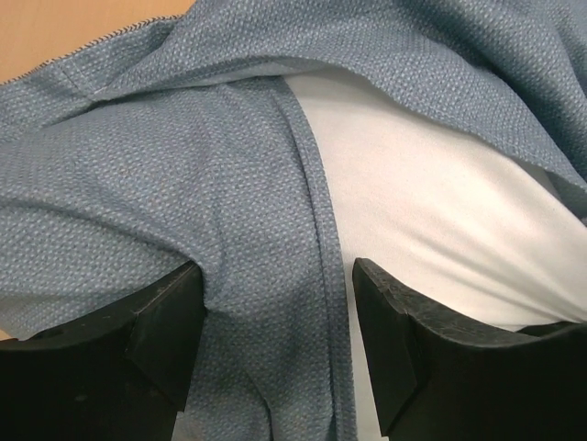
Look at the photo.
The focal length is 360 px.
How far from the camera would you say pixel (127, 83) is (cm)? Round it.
approx. 16 centimetres
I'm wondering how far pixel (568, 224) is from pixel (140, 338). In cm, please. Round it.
approx. 18 centimetres
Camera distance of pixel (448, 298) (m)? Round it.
approx. 0.16 metres
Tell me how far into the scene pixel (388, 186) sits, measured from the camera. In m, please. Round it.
approx. 0.16 metres
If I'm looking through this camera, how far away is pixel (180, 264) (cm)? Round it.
approx. 14 centimetres
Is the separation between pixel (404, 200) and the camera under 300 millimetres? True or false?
true
